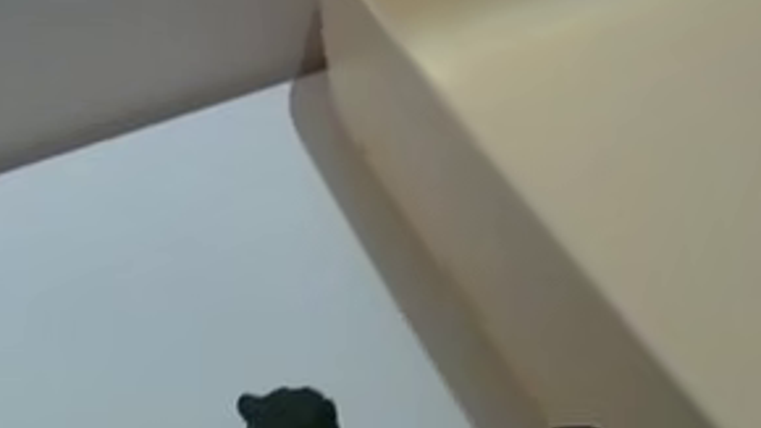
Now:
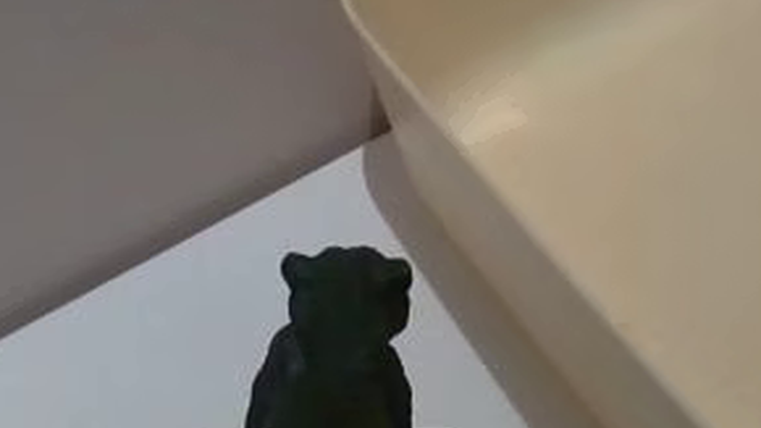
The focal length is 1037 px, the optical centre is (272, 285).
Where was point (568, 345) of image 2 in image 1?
[465, 253]
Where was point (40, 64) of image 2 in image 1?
out of view
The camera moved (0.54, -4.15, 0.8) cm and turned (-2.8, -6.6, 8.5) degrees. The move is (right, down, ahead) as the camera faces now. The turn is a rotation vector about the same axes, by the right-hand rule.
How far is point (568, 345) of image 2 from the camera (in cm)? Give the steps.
Match in image 1: (465, 253)
Lens distortion: small
Without the rotation = (465, 253) rotated by (2.8, 6.6, -8.5) degrees = (581, 162)
Disparity in y = 162 - 345 = -183 px
Pixels from centre = 162 - 285 = -123 px
Depth = (focal length * move down - pixels from centre * move ahead) / disparity = (1037 * (-4.15) - (-123) * 0.8) / (-183) = (-4303.55 - (-98.4)) / (-183) = -4205.15 / (-183) = 23.0 cm
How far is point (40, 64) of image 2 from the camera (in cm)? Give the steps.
Match in image 1: out of view, so can't triangulate
Estimated depth: about 25.3 cm
